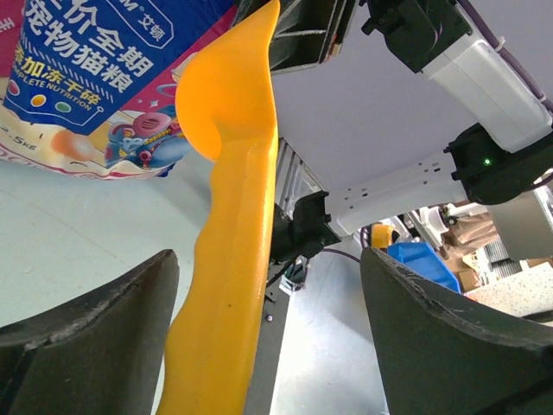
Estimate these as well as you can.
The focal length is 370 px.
the scoop at [225, 99] approach depth from the gripper tips (inches): 1.9
the bag at [41, 79] L/R of the gripper: left
fingertip-to-scoop at [225, 99] lateral offset (inches; use signs: + is right): -0.6
measured depth of the bag at [41, 79] (inches): 10.7
